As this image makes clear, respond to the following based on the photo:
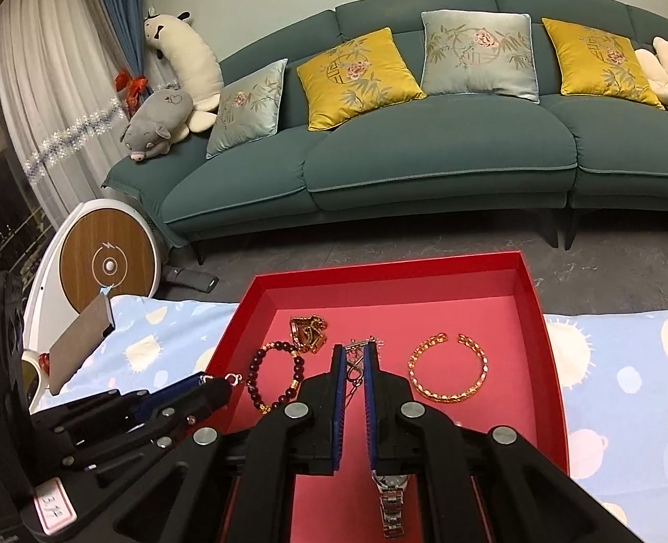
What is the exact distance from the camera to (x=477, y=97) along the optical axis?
2.404 feet

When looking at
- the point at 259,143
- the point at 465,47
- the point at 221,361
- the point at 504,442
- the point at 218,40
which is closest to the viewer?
the point at 504,442

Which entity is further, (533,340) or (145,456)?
(533,340)

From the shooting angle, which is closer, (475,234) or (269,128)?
(475,234)

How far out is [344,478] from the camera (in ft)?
0.534

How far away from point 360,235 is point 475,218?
41.6 centimetres

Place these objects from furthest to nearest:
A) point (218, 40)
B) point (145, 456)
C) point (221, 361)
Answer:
1. point (218, 40)
2. point (221, 361)
3. point (145, 456)

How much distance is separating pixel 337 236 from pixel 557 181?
78.2cm

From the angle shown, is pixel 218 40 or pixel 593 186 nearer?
pixel 593 186

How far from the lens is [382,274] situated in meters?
0.243

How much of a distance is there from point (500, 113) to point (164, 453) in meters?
0.859

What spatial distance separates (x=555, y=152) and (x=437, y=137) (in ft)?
0.942

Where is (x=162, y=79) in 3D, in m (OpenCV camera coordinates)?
(-1.135, -1.231, 1.393)

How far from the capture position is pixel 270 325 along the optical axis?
0.962 ft

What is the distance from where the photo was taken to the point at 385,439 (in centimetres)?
6.9

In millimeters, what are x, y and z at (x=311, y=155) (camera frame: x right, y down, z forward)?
(-67, -323, 787)

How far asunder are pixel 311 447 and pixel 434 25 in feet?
4.058

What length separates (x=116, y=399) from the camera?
13.2 cm

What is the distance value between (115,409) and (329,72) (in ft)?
3.748

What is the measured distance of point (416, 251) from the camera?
35.78 inches

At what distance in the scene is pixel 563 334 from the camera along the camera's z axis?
0.577 feet

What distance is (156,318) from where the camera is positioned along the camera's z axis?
371 mm

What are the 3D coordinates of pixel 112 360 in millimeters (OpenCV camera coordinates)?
(-332, 129, 338)
